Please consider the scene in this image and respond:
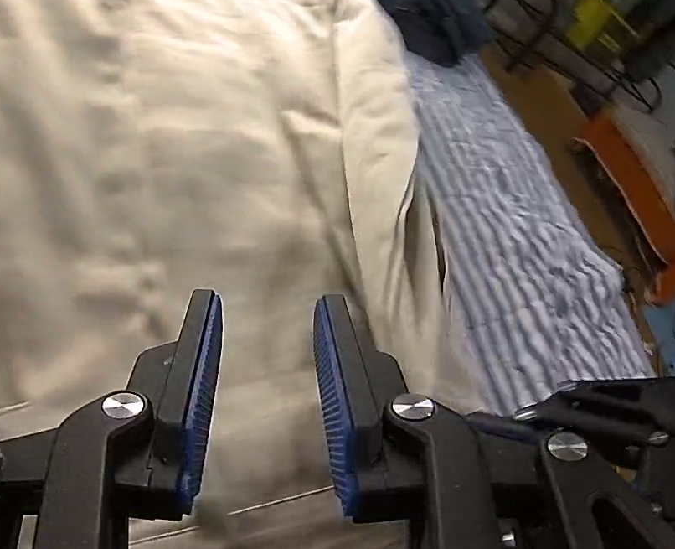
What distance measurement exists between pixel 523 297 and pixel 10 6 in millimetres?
439

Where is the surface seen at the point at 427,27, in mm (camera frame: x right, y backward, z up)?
(119, -578, 296)

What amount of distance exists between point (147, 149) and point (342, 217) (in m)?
0.132

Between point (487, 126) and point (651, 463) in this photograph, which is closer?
point (651, 463)

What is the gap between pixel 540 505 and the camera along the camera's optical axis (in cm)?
7.5

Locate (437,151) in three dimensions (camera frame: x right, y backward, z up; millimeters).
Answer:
(97, -479, 114)

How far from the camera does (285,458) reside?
0.771 feet

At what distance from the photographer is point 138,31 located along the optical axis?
1.071 ft

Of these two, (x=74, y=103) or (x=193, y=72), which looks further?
(x=193, y=72)

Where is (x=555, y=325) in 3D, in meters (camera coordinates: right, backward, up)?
(0.197, -0.438, -0.052)

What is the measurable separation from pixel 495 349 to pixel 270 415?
0.198 metres

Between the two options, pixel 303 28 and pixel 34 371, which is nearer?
pixel 34 371

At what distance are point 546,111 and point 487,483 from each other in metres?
2.069

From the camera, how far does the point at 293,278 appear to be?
293mm

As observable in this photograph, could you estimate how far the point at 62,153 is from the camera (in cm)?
22.6

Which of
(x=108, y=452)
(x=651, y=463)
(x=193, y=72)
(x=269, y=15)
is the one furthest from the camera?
(x=269, y=15)

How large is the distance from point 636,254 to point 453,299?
1.608 meters

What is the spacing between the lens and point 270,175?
1.054 ft

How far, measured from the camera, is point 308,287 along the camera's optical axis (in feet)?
0.968

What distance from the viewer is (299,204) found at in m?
0.323

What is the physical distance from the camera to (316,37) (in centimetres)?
44.4

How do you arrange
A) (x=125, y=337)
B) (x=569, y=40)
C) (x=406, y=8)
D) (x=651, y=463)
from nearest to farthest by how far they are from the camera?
(x=651, y=463), (x=125, y=337), (x=406, y=8), (x=569, y=40)

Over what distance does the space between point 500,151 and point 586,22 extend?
2003mm
